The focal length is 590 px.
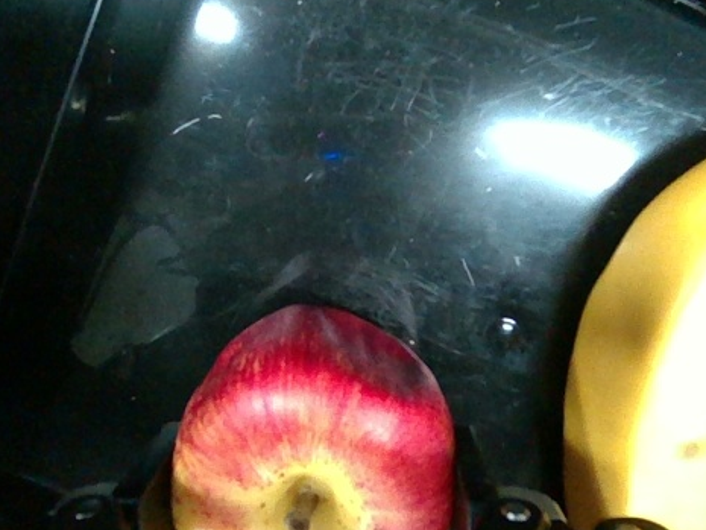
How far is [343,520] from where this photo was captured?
13.1 cm

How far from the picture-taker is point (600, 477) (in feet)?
0.523

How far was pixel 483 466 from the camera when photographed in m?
0.137

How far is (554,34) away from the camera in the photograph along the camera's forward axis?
166mm

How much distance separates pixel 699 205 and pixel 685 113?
37 millimetres

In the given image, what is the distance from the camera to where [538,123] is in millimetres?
171

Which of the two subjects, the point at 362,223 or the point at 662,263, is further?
the point at 362,223

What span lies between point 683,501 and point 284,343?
112 mm

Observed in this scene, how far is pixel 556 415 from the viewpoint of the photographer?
7.48 inches

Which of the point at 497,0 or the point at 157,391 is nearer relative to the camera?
the point at 497,0

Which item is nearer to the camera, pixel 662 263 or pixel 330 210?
pixel 662 263

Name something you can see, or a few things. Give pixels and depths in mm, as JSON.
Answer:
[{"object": "apple", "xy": [313, 473], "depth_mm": 129}, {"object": "banana", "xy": [683, 381], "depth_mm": 146}]

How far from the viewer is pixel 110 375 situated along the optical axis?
0.187m

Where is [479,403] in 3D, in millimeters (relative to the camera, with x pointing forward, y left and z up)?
(189, -40, -44)

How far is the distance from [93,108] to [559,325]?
0.155 m

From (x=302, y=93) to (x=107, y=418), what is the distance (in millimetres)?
120

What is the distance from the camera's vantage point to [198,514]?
0.131 metres

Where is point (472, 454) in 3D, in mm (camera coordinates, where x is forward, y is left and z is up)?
(142, -29, -46)
